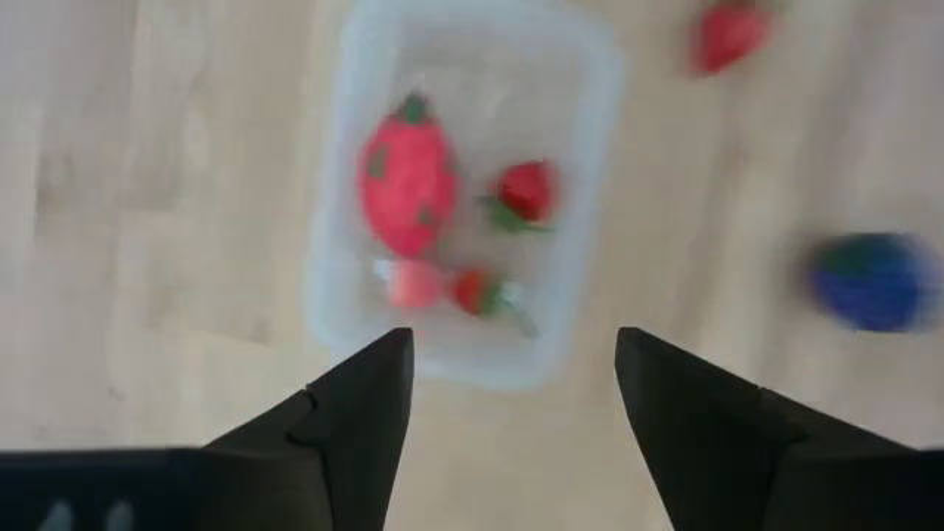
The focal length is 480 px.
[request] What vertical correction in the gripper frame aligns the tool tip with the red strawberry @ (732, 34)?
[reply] Move the gripper 8.4 cm up.
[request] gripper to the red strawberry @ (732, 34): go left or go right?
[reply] I'm going with right.
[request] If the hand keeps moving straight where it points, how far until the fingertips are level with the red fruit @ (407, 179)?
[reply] Roughly 12.2 cm ahead of the tips.
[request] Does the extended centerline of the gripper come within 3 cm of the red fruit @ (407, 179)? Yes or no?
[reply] no
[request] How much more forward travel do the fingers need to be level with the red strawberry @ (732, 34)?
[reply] Close to 15.9 cm.
